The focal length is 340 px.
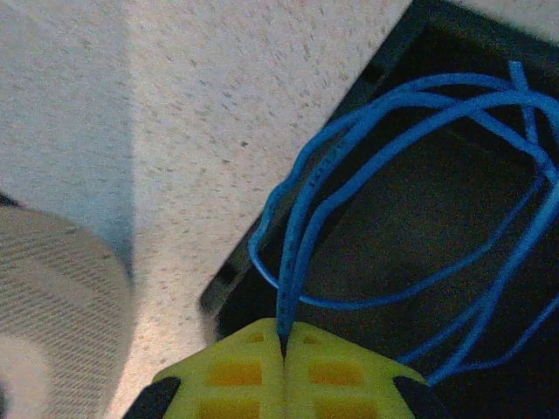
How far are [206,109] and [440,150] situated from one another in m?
0.152

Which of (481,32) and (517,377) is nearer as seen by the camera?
(481,32)

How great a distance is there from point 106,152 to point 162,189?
0.063 metres

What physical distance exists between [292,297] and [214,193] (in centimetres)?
15.4

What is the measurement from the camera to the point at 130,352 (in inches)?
9.06

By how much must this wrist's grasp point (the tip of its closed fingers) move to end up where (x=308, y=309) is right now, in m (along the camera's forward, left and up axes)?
(0.098, -0.014, -0.019)

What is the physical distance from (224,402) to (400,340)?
13.9 cm

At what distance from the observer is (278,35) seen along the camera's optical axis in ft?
0.739

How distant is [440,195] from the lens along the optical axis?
0.177 m

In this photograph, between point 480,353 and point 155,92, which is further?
point 155,92

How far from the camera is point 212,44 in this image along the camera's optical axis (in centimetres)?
24.1

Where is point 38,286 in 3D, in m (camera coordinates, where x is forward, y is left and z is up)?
(0.157, 0.112, -0.034)

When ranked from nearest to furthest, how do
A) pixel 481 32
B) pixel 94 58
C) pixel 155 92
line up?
pixel 481 32
pixel 155 92
pixel 94 58

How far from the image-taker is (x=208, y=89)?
0.779 feet

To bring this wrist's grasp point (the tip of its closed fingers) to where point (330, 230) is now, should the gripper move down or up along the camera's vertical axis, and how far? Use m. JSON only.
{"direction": "up", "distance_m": 0.025}

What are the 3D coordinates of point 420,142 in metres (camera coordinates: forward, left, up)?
(0.183, -0.075, 0.038)

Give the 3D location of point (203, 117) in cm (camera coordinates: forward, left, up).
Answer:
(23.6, 5.4, 6.6)

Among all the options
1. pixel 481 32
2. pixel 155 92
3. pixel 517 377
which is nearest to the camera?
pixel 481 32

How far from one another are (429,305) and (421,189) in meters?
0.060

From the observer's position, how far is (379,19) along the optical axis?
20.4 centimetres

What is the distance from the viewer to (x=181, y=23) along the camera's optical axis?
0.254 m

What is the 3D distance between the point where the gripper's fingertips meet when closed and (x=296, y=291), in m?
0.019

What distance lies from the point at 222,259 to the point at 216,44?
151 millimetres

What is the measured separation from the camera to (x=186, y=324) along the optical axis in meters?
0.219

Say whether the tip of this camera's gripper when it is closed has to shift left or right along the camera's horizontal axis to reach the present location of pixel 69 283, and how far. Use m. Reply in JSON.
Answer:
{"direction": "left", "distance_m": 0.109}

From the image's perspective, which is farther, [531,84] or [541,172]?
[541,172]

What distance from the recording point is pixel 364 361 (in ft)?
0.225
